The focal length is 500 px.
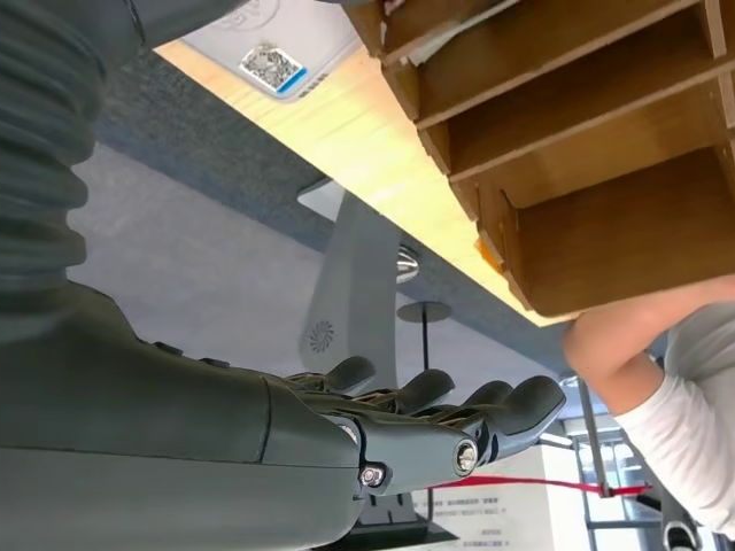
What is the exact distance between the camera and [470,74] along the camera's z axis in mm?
176

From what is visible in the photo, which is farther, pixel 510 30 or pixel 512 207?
pixel 512 207

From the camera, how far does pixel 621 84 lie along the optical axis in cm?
16.6

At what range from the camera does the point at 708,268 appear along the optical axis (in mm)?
190

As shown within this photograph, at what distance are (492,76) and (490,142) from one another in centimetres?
2.9

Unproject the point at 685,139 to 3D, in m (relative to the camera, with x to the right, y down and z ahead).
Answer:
(0.142, -0.061, 0.209)

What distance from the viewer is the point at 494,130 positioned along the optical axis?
19.3cm

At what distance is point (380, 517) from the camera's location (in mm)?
1123

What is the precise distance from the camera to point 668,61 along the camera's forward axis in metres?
0.157

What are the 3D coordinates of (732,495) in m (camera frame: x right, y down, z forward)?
(0.482, 0.291, 0.602)

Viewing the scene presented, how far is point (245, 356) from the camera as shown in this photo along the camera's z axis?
3.400 m

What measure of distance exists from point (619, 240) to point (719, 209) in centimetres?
4.2

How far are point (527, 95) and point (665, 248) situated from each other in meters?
0.090

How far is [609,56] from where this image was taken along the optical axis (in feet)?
0.569

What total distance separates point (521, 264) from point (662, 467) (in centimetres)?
57.6

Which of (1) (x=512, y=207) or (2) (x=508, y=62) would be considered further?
(1) (x=512, y=207)

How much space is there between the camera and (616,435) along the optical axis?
5.595 metres

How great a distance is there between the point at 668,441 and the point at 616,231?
550 mm

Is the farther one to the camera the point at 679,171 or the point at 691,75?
the point at 679,171

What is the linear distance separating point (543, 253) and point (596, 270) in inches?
1.12

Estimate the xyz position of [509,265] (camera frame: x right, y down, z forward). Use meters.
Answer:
(0.067, -0.005, 0.227)
